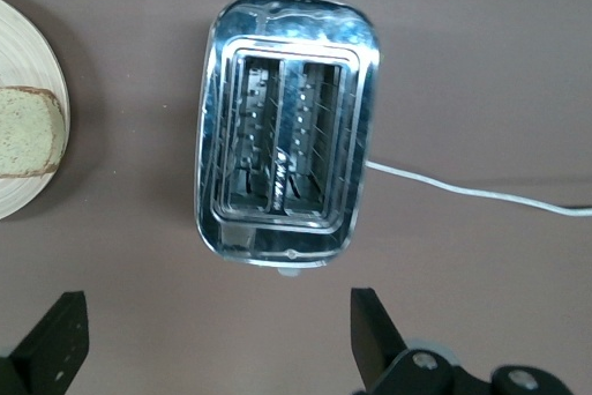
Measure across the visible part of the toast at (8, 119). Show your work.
Actual span ≈ 11.1 cm
Opposite edges: (6, 87), (13, 178)
Span in pixels = √((13 - 6)² + (178 - 87)²) = 91 px
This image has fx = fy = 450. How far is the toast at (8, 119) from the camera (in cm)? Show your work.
Depth = focal length × actual span / span in pixels = 450 × 11.1 / 91 = 54.9 cm
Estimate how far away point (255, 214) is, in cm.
41.6
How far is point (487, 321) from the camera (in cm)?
62.2
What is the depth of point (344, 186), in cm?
41.5
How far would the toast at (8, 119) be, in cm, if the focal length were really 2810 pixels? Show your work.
Depth = focal length × actual span / span in pixels = 2810 × 11.1 / 91 = 342.8 cm
